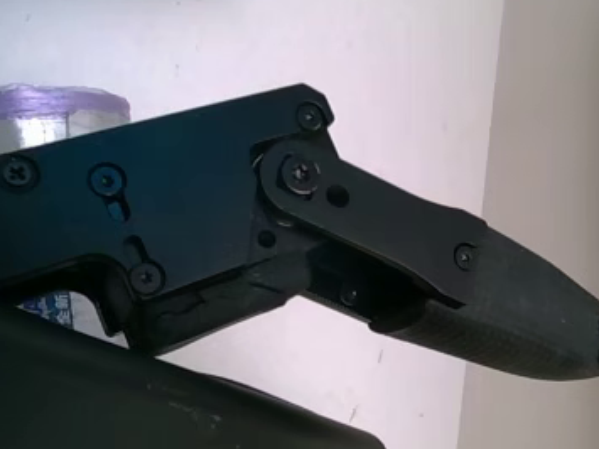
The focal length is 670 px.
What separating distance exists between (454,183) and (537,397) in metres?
0.21

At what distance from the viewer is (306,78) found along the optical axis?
369mm

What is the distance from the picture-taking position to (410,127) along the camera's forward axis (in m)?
0.51

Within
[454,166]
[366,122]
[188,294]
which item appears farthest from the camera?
[454,166]

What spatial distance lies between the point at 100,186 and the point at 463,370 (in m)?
0.58

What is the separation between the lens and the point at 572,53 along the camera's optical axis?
2.320 ft

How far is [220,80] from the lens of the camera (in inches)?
11.83

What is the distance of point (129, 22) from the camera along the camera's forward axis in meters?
0.25

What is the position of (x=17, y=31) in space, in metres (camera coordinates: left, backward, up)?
(0.085, -0.211, 0.058)

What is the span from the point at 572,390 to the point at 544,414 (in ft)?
0.11

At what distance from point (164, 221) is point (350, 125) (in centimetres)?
34.4

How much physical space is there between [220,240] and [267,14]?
27.7 centimetres

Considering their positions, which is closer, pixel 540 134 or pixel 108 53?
pixel 108 53

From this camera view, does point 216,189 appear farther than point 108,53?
No

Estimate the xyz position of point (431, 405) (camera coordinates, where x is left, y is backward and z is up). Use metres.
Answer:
(-0.109, -0.538, -0.151)

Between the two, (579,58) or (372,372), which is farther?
(579,58)

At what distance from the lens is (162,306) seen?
3.18 inches

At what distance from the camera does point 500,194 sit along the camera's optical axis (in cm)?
67.1

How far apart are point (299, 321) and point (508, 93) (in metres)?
0.46

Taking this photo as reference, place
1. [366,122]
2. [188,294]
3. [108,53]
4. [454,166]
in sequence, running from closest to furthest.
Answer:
[188,294] → [108,53] → [366,122] → [454,166]

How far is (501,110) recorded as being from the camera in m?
0.71

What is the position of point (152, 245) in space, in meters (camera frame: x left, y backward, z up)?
(0.017, -0.079, -0.003)

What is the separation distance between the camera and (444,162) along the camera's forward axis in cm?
57.0
